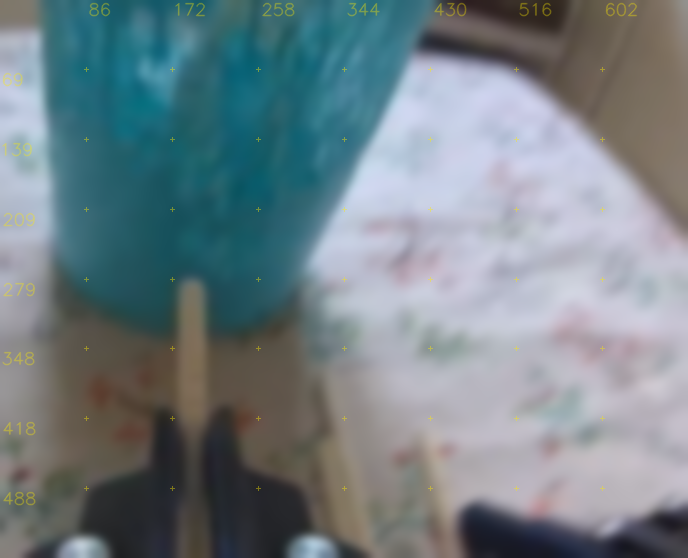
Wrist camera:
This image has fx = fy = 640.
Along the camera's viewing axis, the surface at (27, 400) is 17 cm out.
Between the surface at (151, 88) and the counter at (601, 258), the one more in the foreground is the surface at (151, 88).
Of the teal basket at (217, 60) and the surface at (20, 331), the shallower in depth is the teal basket at (217, 60).
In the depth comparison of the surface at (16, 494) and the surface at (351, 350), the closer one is the surface at (16, 494).
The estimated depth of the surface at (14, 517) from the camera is 15 cm.
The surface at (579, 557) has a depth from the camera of 16 cm.
